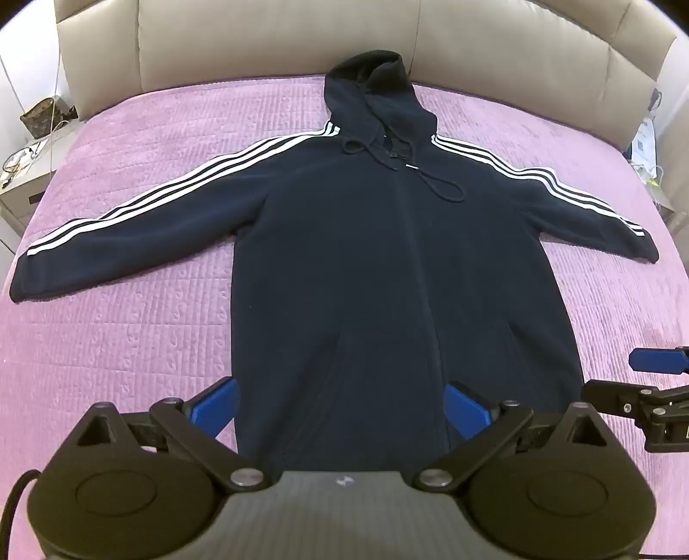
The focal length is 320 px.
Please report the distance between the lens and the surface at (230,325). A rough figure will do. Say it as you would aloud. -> fifteen inches
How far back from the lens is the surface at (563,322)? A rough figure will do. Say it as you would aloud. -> sixteen inches
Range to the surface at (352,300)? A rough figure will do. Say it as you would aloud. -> sixteen inches
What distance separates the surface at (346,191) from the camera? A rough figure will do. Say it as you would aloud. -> nineteen inches
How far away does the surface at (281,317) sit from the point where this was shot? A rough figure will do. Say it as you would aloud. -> fifteen inches
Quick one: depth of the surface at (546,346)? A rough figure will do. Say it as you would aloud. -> fifteen inches
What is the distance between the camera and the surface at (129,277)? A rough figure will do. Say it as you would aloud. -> fifteen inches
